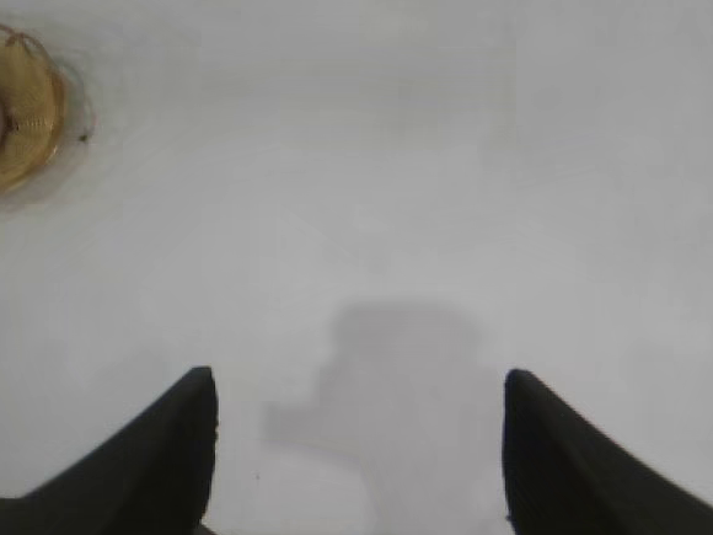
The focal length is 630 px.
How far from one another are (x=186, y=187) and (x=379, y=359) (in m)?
0.158

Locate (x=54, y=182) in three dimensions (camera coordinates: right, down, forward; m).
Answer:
(-0.187, -0.053, 0.394)

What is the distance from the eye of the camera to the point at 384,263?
1.227 feet

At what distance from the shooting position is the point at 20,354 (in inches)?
14.91

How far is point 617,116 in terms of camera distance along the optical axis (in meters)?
0.379

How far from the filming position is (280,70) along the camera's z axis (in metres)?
0.397

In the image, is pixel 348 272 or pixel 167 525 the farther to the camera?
pixel 348 272

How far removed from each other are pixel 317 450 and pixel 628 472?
290 millimetres

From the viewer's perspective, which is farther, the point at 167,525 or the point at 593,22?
the point at 593,22

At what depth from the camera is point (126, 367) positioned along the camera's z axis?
374mm

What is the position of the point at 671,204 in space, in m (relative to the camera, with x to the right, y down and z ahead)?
(0.184, -0.037, 0.369)

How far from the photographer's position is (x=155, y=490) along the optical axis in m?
0.090

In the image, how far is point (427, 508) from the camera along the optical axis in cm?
35.1

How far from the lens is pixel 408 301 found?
370 millimetres

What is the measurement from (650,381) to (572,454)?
299mm

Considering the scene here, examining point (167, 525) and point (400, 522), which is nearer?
point (167, 525)

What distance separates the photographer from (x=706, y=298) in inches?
14.19

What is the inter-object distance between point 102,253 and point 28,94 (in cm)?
10.8

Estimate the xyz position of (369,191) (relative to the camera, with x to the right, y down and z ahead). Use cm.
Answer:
(0.8, -4.6, 38.1)

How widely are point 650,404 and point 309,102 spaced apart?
0.873ft
